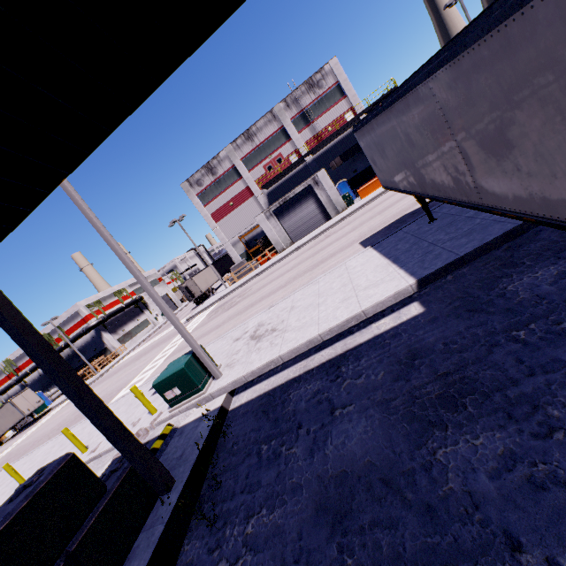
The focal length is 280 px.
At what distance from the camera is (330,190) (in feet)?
97.6

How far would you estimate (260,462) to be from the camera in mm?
5473

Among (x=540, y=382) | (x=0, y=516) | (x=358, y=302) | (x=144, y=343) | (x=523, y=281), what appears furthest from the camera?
(x=144, y=343)

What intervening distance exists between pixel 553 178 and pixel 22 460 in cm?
2636

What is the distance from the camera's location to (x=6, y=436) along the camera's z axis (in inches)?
1734

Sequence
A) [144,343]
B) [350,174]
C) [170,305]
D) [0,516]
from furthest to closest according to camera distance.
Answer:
[170,305] → [144,343] → [350,174] → [0,516]

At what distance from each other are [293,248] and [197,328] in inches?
492

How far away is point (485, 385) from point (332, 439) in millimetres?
2551

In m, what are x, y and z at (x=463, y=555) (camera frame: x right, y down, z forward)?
(1.79, 2.70, 2.80)

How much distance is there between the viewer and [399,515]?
340 cm

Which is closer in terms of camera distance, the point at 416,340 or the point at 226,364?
the point at 416,340

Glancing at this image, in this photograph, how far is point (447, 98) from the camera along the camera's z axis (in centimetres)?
450

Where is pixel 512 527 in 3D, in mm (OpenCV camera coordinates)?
(2236, 2383, 2758)

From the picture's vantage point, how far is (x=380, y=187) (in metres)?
29.1

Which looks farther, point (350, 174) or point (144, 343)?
point (144, 343)

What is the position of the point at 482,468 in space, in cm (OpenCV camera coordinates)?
(232, 216, 329)

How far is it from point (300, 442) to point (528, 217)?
5338mm

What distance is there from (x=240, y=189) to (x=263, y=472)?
37.8 metres

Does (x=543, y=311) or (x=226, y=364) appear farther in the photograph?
(x=226, y=364)

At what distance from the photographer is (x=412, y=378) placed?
4957 millimetres

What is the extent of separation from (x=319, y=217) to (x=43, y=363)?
94.4 ft

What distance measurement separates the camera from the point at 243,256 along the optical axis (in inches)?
1641

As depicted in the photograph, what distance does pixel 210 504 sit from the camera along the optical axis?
211 inches
